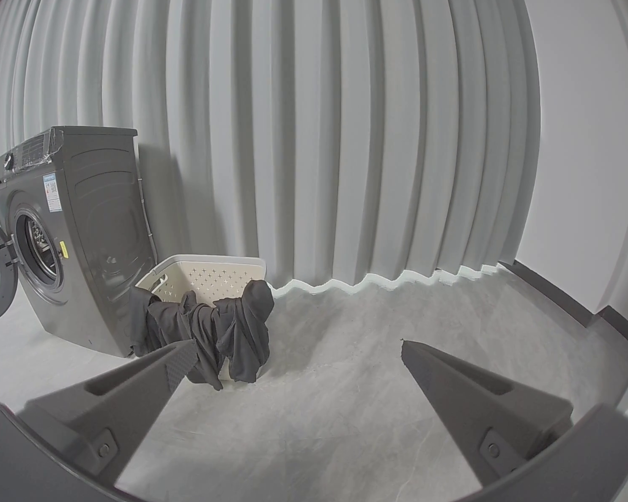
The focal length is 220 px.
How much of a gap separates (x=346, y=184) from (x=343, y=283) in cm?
54.0

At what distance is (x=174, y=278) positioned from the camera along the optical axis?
71.0 cm

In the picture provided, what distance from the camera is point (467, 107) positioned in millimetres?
831

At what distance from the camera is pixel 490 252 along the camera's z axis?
121.2 cm

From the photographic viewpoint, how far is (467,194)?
3.393 feet

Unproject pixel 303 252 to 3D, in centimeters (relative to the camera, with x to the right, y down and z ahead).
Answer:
(-5.5, 1.0, 111.4)

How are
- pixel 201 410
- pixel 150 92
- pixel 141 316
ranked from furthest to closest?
1. pixel 150 92
2. pixel 201 410
3. pixel 141 316

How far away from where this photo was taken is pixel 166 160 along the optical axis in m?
0.862

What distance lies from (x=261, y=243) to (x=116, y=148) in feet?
2.518

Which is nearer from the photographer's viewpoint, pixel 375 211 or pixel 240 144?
pixel 240 144

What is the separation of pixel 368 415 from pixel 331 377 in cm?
17.8

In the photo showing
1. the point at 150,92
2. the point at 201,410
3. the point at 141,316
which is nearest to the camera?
the point at 141,316

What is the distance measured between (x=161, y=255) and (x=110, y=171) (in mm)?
525

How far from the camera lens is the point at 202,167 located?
2.949ft

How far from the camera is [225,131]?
0.819 metres

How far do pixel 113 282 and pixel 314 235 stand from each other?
86.7cm

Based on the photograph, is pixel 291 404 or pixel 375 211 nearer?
pixel 291 404

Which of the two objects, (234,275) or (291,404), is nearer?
(291,404)

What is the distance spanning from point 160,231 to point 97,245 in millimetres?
432

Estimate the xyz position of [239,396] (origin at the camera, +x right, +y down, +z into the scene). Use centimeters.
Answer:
(-22.9, 47.2, 61.0)

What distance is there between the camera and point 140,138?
738 millimetres

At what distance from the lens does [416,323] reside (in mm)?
947

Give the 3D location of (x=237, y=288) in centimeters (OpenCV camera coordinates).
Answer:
(-27.7, 14.0, 77.1)
